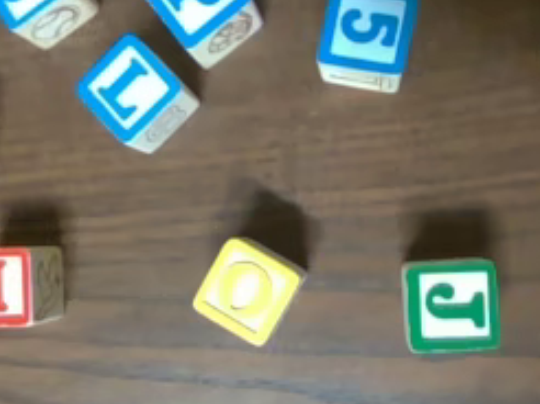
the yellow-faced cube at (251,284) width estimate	3.0 cm
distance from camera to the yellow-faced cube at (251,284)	25.3 cm
